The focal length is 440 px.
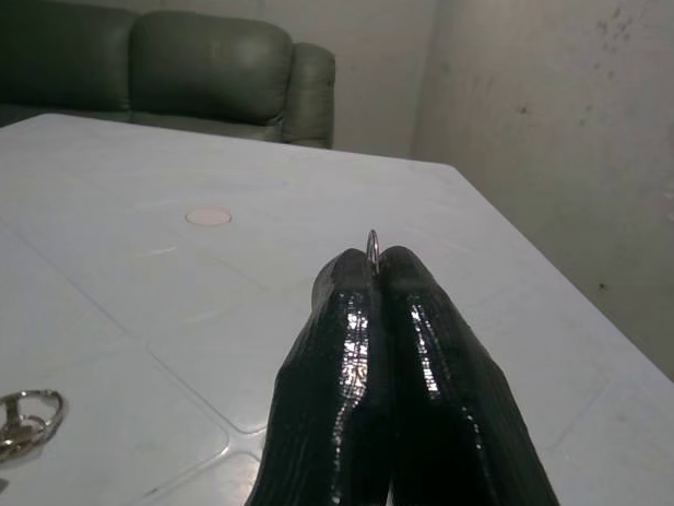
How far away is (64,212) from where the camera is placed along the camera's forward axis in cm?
44.4

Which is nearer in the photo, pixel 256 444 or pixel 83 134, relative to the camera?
pixel 256 444

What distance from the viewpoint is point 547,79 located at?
2.611ft

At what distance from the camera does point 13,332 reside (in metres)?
0.279

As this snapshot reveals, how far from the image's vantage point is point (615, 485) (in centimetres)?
23.3

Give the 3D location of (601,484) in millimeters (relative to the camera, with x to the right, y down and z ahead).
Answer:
(138, 120, 233)

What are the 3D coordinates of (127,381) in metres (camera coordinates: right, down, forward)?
(-0.120, 0.074, 0.254)

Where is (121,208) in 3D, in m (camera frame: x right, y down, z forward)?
(-0.230, -0.048, 0.470)

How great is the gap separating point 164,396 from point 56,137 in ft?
2.445

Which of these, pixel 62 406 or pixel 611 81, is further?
pixel 611 81

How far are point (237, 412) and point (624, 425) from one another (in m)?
0.234

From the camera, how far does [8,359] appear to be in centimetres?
25.8

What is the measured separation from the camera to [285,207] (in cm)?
53.1

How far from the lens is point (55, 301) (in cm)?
31.4

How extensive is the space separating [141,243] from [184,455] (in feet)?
0.794

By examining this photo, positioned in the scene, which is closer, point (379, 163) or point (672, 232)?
point (672, 232)

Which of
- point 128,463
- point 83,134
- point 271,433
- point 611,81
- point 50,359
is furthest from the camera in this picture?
point 83,134

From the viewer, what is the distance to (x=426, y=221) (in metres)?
0.550

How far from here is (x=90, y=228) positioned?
0.417 metres

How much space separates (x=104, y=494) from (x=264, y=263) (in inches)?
9.05

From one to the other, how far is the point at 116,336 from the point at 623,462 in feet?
1.021

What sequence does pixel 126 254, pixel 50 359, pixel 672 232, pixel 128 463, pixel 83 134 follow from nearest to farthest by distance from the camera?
pixel 128 463 → pixel 50 359 → pixel 126 254 → pixel 672 232 → pixel 83 134

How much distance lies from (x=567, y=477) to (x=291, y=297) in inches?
8.47
